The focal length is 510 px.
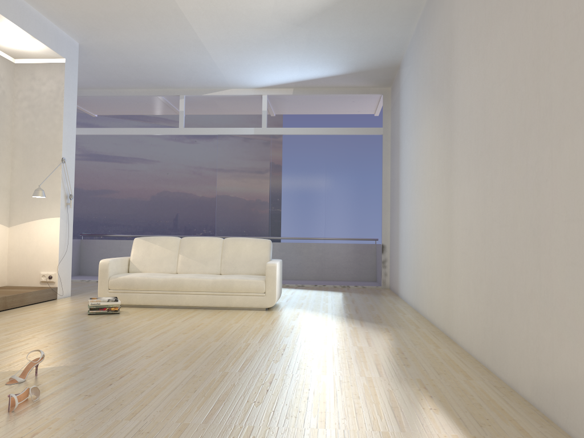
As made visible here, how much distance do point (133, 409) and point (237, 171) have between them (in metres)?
6.99

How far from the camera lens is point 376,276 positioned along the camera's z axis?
29.4 feet

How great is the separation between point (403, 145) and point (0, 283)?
5836 mm

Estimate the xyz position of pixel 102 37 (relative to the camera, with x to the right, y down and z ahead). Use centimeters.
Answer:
(-262, -250, 698)

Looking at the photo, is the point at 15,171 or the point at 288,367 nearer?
the point at 288,367

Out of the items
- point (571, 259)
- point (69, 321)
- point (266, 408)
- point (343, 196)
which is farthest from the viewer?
point (343, 196)

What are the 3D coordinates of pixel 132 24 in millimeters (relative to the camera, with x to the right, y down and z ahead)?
(-2053, -2509, 6515)

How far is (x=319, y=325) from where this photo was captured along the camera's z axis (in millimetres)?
4957

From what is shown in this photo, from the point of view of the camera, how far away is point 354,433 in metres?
2.22

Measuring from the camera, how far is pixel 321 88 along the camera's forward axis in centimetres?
916

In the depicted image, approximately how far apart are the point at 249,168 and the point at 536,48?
6.90 metres

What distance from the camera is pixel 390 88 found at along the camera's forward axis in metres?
9.06

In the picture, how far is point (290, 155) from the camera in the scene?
9.18 metres

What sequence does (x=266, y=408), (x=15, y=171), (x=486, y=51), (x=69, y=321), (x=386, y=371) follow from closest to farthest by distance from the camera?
(x=266, y=408) → (x=386, y=371) → (x=486, y=51) → (x=69, y=321) → (x=15, y=171)

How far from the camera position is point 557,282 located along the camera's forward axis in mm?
2366

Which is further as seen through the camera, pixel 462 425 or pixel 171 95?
pixel 171 95

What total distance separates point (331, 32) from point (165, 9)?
6.97 feet

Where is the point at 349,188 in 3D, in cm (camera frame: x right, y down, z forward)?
(104, -55, 907)

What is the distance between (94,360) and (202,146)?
1202cm

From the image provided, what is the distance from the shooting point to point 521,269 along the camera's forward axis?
9.21 ft

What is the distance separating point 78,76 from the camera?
28.5 feet

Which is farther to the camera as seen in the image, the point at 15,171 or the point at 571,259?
the point at 15,171

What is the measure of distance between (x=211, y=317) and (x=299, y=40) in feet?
13.0
